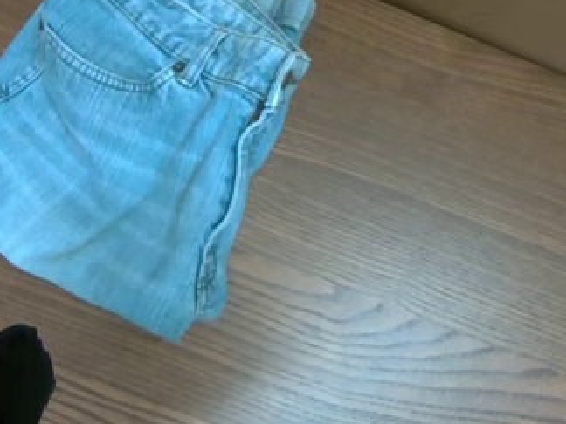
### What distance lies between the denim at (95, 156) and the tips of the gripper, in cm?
34.3

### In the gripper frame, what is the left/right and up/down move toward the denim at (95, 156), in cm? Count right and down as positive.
-15.6, 10.3

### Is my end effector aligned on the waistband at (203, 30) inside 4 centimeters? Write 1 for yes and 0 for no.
0

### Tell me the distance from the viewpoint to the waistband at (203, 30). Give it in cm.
42.0

